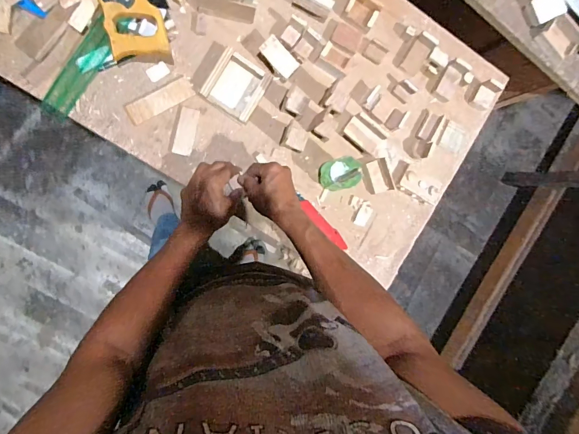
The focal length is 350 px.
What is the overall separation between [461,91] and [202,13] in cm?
53.0

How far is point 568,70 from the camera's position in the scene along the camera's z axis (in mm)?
803

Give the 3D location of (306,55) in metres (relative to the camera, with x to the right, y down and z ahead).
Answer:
(0.029, -0.297, 0.652)

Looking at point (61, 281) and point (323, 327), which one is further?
point (61, 281)

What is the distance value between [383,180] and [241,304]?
1.347 feet

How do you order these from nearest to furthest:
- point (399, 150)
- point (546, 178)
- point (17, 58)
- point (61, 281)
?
1. point (17, 58)
2. point (399, 150)
3. point (61, 281)
4. point (546, 178)

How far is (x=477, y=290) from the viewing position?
5.756ft

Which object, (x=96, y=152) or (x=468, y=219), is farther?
(x=468, y=219)

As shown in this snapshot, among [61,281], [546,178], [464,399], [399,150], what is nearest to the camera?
[464,399]

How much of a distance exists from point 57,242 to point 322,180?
109.9 centimetres

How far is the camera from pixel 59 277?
4.108 feet

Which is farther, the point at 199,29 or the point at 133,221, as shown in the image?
the point at 133,221

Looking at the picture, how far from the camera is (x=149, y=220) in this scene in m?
1.318

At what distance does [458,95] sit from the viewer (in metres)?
0.751

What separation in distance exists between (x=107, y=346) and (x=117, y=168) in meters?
1.106

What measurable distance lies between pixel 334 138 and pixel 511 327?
131.6 centimetres

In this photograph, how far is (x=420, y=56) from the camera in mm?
715

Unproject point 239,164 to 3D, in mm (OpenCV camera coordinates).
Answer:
(-95, -98, 649)

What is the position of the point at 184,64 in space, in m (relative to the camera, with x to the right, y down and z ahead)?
(-0.188, -0.273, 0.615)

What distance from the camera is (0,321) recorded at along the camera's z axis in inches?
47.53

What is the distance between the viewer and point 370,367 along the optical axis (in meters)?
0.313

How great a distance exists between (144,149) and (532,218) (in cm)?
175.1

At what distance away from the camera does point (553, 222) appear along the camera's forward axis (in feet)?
5.313
